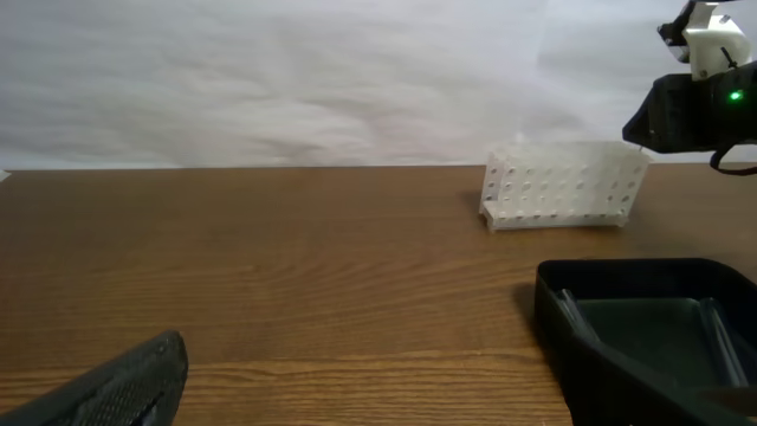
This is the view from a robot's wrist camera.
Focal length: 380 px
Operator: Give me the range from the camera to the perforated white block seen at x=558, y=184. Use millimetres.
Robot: roughly 451 mm
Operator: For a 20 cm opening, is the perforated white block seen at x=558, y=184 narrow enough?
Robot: yes
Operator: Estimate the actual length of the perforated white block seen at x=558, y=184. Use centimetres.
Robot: roughly 19.0 cm
